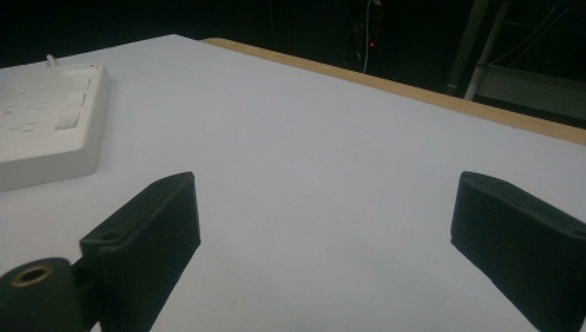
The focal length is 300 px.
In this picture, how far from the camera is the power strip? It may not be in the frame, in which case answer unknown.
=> 25.0 centimeters
